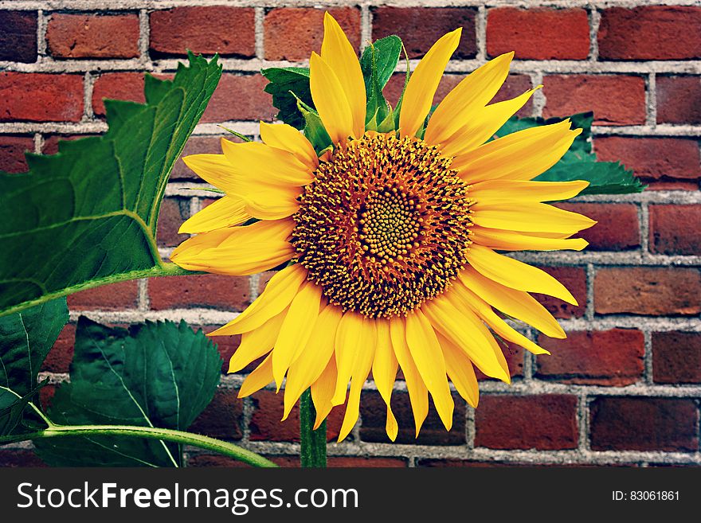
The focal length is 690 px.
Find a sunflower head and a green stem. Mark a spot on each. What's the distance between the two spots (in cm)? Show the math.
Sunflower head: pixel (387, 236), depth ≈ 42.8 cm
Green stem: pixel (311, 435), depth ≈ 46.5 cm
Offset in the image plane ≈ 14.1 cm
Depth offset = 46.5 − 42.8 = 3.7 cm
Distance = √(offset in the image plane² + depth offset²) = √(14.1² + 3.7²) = 14.6 cm
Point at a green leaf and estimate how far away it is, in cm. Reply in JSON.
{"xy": [131, 392], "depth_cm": 56.3}
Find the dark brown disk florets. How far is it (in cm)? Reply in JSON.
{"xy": [384, 224], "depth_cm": 42.8}
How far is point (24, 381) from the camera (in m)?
0.48
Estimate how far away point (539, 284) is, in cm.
43.9
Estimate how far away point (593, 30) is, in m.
0.73
